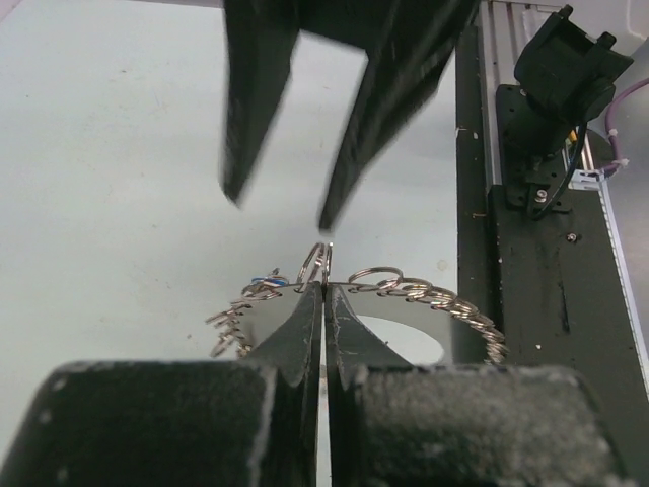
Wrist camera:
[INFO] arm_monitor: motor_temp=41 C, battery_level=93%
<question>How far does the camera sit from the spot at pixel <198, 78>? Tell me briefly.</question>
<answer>It's 550 millimetres away.</answer>
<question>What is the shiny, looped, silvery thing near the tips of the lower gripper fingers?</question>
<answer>It is a length of metal wire wound into a curving coil.</answer>
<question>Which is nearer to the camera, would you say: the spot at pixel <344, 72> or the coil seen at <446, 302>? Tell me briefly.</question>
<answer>Looks like the coil seen at <446, 302>.</answer>
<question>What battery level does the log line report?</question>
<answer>93%</answer>
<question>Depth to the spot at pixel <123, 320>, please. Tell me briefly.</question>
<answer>375 millimetres or so.</answer>
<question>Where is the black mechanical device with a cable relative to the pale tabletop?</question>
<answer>To the right of it</answer>
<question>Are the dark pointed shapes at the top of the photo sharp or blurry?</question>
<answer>Blurry</answer>
